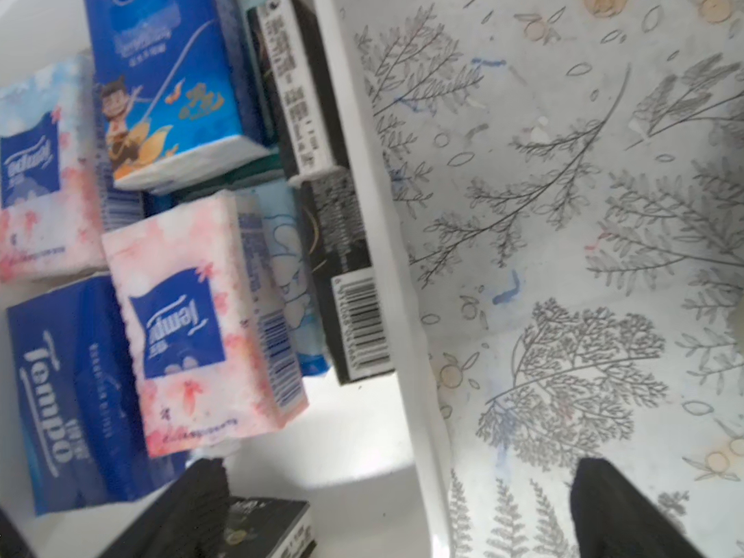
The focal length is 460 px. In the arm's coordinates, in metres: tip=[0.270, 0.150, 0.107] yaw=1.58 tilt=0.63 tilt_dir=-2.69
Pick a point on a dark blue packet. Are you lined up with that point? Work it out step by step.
Dark blue packet: pixel (92, 465)
Going straight down, the gripper lands at: (434, 437)
Gap right in the picture ≈ -0.116 m
Gap up in the picture ≈ -0.021 m
Picture right, in the arm's axes = (cos(yaw), sin(yaw)) = (cos(1.58), sin(1.58)) = (-0.009, 1.000)
Picture up, in the arm's axes = (-sin(yaw), cos(yaw)) = (-1.000, -0.009)
Move = gap right × picture right + gap up × picture up = -0.116 × (-0.009, 1.000) + (-0.021) × (-1.000, -0.009) = (0.022, -0.116) m
Goal = tip + move = (0.270, 0.150) + (0.022, -0.116) = (0.292, 0.034) m
Distance to move = √(0.022² + (-0.116)²) = 0.118 m
Lined up (within 0.02 m)? 0.118 ≥ 0.02, so no
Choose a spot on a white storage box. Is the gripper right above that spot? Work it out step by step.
White storage box: pixel (362, 456)
Going straight down, the gripper lands at: (434, 437)
Gap right in the picture ≈ -0.045 m
Gap up in the picture ≈ -0.032 m
Picture right, in the arm's axes = (cos(yaw), sin(yaw)) = (cos(1.58), sin(1.58)) = (-0.009, 1.000)
Picture up, in the arm's axes = (-sin(yaw), cos(yaw)) = (-1.000, -0.009)
Move = gap right × picture right + gap up × picture up = -0.045 × (-0.009, 1.000) + (-0.032) × (-1.000, -0.009) = (0.032, -0.045) m
Goal = tip + move = (0.270, 0.150) + (0.032, -0.045) = (0.302, 0.105) m
Distance to move = √(0.032² + (-0.045)²) = 0.055 m
Lined up (within 0.02 m)? 0.055 ≥ 0.02, so no
